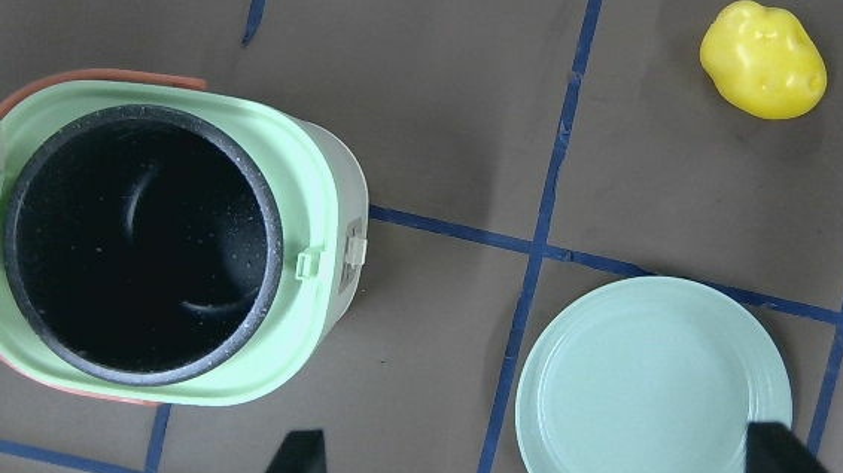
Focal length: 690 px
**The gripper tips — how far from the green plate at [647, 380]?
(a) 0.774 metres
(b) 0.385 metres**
(b)

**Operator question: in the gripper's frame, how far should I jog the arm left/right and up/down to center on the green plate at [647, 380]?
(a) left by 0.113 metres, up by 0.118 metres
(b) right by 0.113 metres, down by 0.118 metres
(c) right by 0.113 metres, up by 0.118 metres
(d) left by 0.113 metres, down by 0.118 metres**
(b)

